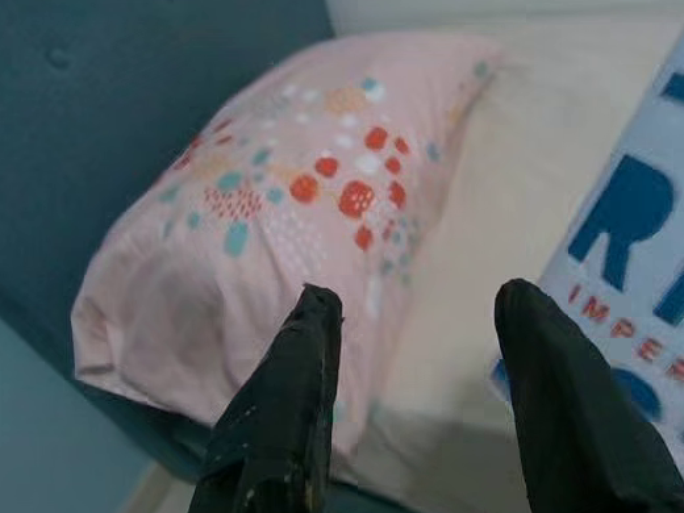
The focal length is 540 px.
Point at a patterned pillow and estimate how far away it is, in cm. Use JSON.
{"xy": [315, 180], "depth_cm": 55.0}
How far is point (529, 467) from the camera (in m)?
0.084
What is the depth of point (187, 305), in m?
0.534
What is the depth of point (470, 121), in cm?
80.5
